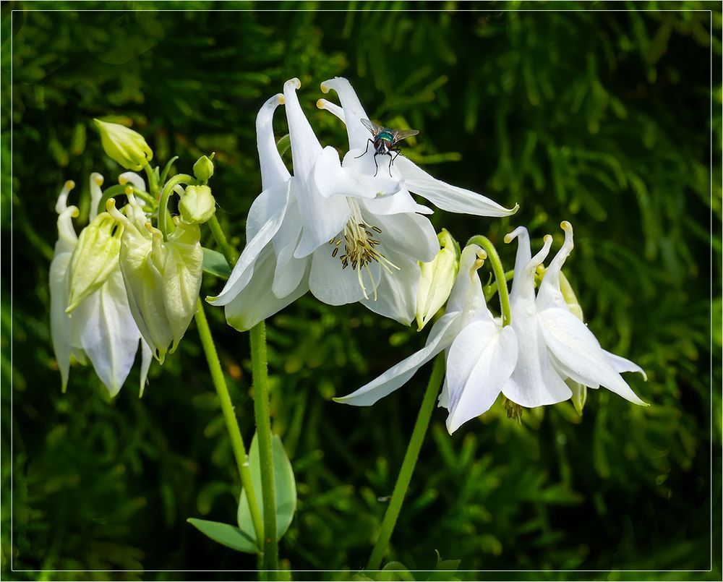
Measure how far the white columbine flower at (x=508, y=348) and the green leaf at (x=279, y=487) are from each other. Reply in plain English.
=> It comes to 6.0cm.
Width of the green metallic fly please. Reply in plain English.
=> 1.1cm, roughly.
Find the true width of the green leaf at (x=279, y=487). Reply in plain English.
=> It's about 1.0cm across.
